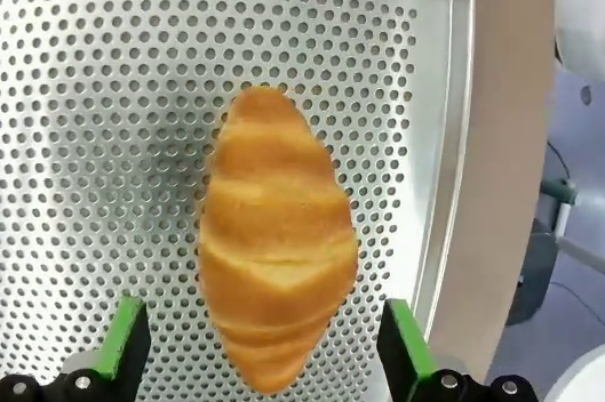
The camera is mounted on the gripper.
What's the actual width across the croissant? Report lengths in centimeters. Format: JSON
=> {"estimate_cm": 6.5}
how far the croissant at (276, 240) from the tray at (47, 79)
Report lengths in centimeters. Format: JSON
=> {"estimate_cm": 11.9}
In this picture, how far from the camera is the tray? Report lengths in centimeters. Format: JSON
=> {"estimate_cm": 15.9}
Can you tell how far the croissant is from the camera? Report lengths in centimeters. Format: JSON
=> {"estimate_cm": 15.0}
